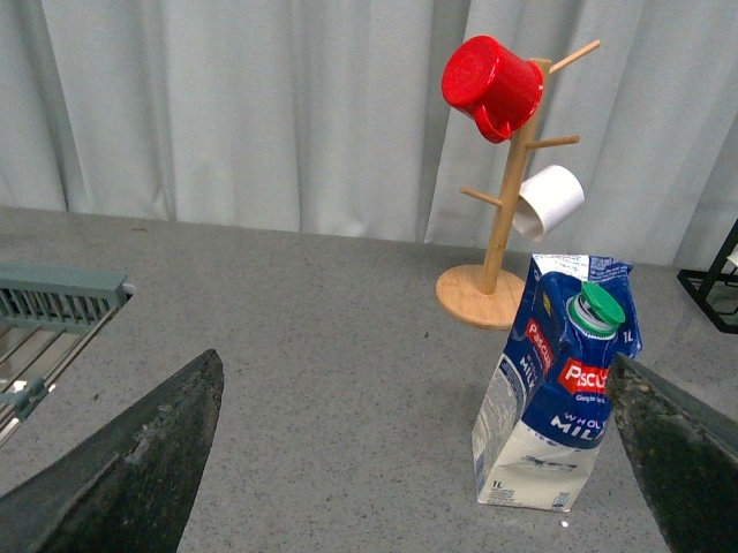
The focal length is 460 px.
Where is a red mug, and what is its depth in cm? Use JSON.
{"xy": [489, 82], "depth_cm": 40.0}
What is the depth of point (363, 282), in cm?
62.4
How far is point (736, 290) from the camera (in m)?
0.66
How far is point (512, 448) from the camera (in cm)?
32.1
